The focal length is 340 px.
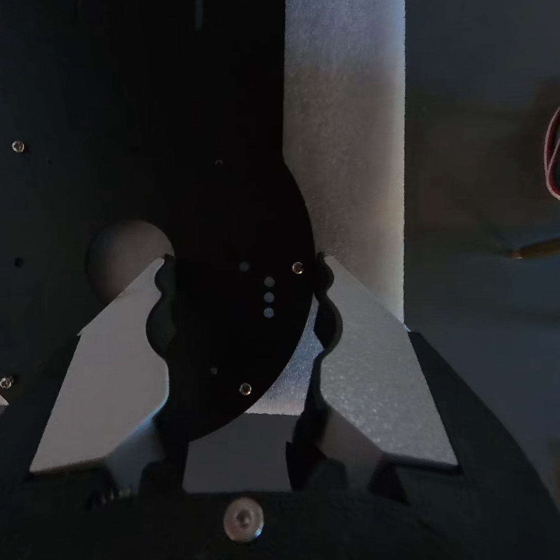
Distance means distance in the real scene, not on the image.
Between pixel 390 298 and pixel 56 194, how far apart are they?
0.16 metres

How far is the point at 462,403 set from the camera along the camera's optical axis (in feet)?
0.25

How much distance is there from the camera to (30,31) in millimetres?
144

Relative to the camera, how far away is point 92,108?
0.14 metres

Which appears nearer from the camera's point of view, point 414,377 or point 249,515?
point 249,515

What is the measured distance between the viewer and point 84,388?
2.81 inches

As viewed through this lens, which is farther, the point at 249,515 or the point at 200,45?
the point at 200,45

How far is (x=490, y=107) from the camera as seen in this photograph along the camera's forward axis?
0.563 feet

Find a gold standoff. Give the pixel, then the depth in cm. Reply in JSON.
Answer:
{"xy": [550, 250], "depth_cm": 14.7}

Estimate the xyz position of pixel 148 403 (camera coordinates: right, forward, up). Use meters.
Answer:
(-0.029, 0.069, -0.027)

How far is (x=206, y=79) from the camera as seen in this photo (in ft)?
0.49

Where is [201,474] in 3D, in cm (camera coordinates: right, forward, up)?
(-3.7, 14.9, -9.0)

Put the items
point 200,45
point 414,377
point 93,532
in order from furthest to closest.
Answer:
point 200,45 → point 414,377 → point 93,532

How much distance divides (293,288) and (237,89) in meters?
0.09

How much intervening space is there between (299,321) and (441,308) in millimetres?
69

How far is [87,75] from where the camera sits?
0.14 meters

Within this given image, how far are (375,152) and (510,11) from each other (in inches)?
3.78

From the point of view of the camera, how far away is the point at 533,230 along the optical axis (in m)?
0.17
